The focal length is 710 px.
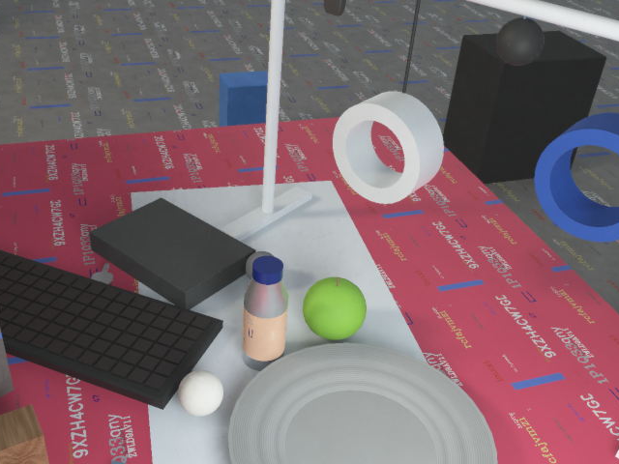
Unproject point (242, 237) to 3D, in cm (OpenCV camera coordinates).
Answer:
(-8.8, 0.7, 92.3)

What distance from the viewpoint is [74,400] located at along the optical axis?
68.6cm

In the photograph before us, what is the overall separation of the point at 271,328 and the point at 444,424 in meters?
0.191

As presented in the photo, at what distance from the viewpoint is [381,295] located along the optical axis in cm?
85.5

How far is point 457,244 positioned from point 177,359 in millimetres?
429

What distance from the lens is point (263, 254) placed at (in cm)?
83.8

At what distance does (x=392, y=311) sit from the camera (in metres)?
0.832

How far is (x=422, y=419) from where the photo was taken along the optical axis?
27.28 inches

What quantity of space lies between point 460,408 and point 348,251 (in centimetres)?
29.1

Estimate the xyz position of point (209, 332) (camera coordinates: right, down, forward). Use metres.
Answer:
(-0.107, 0.107, 0.758)

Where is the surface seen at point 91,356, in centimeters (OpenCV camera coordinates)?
(-21.9, 12.5, 71.2)

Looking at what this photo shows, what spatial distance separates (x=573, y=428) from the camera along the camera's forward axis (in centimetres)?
70.5

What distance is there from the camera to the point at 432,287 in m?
0.877

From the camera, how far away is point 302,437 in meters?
0.664

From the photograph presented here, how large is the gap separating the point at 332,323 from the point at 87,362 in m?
0.250

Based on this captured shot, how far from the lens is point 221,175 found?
1.066 metres

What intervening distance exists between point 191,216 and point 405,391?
366 millimetres
